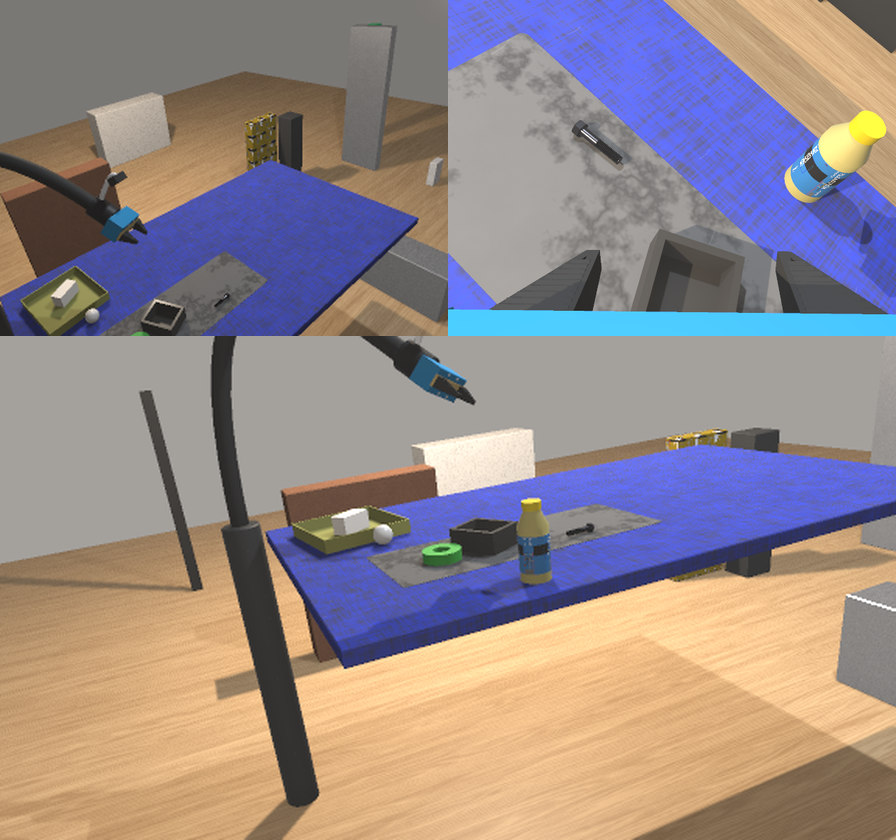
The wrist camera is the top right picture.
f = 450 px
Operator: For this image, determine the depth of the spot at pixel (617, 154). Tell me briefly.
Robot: The range from the camera to the spot at pixel (617, 154) is 0.461 metres.
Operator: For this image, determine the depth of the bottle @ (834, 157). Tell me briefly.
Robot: The range from the camera to the bottle @ (834, 157) is 0.431 metres.
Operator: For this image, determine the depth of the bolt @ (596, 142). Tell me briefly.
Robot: The range from the camera to the bolt @ (596, 142) is 0.460 metres.
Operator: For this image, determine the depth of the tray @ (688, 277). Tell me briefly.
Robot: The range from the camera to the tray @ (688, 277) is 0.427 metres.
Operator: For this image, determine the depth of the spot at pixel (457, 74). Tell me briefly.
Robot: The range from the camera to the spot at pixel (457, 74) is 0.470 metres.
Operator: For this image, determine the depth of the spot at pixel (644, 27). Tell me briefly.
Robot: The range from the camera to the spot at pixel (644, 27) is 0.568 metres.
